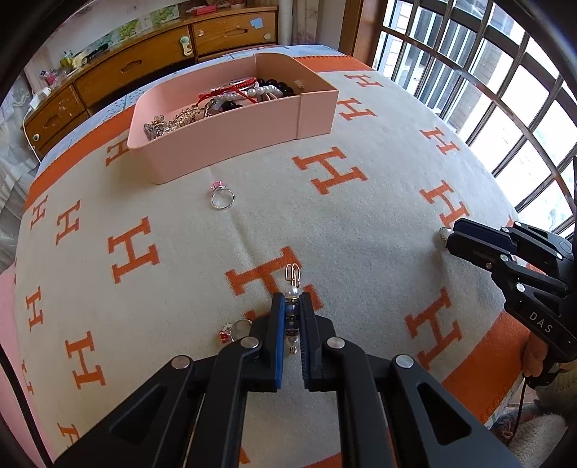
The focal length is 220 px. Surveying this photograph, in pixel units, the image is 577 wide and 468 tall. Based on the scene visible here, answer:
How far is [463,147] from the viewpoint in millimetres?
209

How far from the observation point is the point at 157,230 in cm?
14.8

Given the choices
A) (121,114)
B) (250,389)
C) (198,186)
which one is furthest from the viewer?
(121,114)

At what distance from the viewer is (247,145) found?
173 millimetres

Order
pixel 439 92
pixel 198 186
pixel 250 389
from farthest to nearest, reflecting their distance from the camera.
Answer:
pixel 439 92 → pixel 198 186 → pixel 250 389

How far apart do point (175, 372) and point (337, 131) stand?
22.5cm

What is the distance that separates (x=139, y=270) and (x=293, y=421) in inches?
5.71

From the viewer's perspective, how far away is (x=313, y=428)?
0.099m

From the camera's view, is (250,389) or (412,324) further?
(412,324)

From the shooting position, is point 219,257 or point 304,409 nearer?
point 304,409

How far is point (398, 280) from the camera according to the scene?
0.138 m

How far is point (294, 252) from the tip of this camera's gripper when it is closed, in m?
0.033

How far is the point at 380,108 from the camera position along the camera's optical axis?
0.730 feet

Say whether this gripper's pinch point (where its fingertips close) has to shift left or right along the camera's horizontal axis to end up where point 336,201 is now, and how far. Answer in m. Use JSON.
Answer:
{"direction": "right", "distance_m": 0.037}

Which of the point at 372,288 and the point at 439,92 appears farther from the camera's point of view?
the point at 439,92

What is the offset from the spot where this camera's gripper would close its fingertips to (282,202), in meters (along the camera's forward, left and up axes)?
(0.029, 0.003, 0.065)

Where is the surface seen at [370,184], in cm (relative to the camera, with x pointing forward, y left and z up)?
(16.9, -6.9, 5.0)

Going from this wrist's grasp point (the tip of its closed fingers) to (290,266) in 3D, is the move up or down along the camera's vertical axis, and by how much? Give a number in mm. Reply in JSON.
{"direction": "up", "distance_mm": 21}

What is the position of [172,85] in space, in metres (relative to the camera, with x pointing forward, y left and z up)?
(0.180, 0.132, 0.183)

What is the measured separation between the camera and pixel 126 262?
137 mm

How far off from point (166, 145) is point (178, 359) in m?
0.144

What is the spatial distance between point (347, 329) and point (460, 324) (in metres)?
0.097

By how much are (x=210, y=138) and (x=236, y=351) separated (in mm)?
150

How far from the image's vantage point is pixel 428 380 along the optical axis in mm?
49

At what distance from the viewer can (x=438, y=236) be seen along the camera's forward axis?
152mm

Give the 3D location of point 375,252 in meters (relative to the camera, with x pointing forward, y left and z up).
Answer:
(0.145, -0.062, -0.006)

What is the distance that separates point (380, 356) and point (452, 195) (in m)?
0.167
